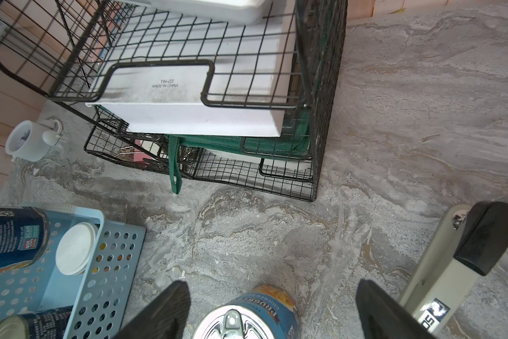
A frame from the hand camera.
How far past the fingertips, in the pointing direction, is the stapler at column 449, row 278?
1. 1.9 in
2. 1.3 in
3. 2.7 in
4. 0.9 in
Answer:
3.
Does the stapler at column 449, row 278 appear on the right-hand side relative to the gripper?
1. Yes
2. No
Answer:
1.
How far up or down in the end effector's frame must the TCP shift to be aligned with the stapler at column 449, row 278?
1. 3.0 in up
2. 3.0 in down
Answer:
2.
